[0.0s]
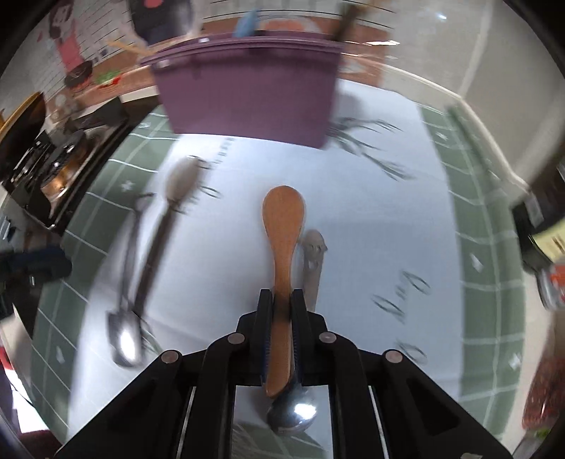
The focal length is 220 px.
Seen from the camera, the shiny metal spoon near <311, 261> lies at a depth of 14 centimetres.
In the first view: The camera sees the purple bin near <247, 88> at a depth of 15 centimetres.
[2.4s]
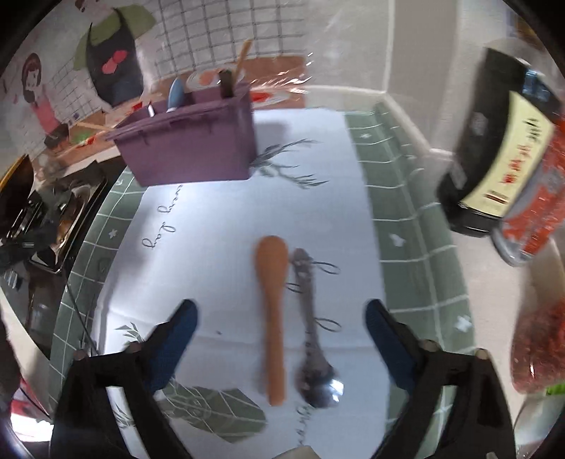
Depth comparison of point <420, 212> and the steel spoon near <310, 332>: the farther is point <420, 212>.
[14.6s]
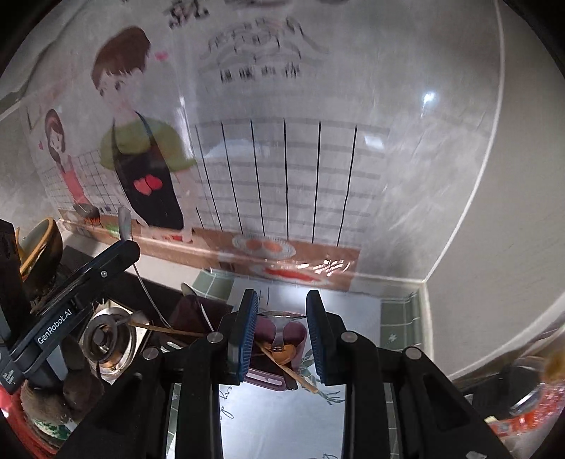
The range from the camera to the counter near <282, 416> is 25 centimetres.
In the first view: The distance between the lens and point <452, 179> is 18 centimetres.
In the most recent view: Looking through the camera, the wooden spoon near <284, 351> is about 24 centimetres away.
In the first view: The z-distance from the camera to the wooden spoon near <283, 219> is 15 centimetres.
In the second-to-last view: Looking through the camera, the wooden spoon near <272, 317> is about 16 centimetres away.
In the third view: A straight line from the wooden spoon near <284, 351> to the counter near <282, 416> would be 14 centimetres long.
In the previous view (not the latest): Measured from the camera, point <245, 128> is 22 centimetres away.
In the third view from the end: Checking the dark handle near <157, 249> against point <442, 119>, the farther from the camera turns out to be point <442, 119>.
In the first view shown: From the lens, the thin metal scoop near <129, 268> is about 14 centimetres away.
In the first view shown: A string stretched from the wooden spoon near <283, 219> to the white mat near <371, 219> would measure 7 centimetres.
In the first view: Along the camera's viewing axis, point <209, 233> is 15 centimetres out.
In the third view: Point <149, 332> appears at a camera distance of 35 centimetres.
